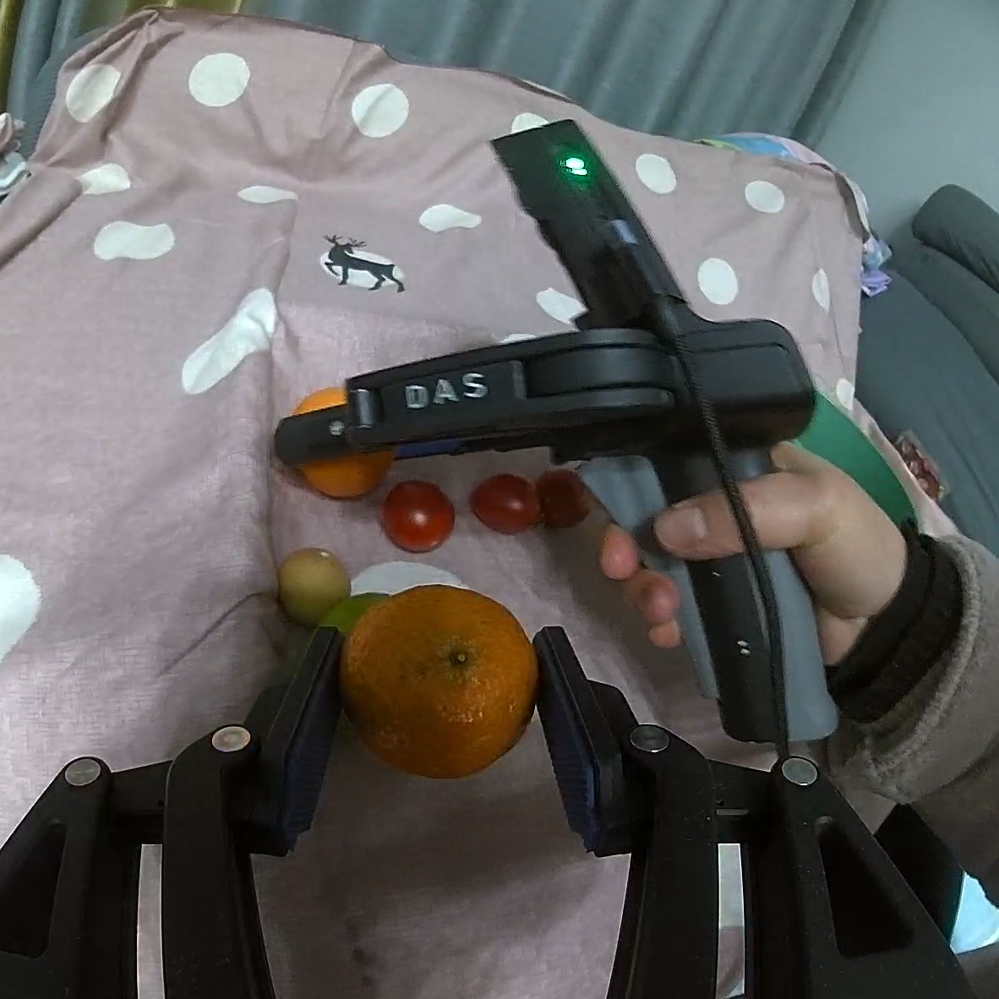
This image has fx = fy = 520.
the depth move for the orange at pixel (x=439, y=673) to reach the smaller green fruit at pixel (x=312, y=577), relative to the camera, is farther
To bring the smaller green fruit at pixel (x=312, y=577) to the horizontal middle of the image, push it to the right.
